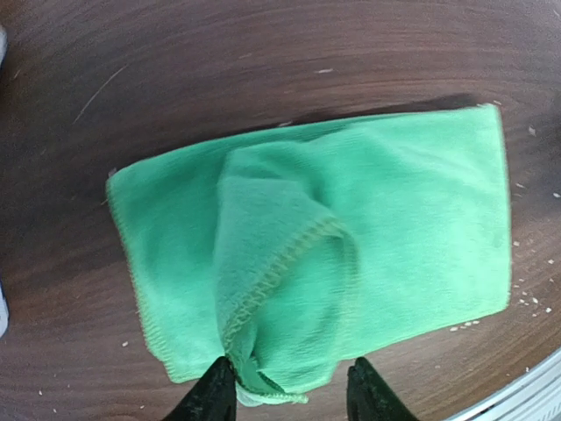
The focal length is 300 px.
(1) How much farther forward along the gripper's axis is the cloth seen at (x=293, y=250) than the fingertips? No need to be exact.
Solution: 0.04 metres
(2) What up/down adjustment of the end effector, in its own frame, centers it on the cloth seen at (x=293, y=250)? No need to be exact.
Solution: up 0.03 metres
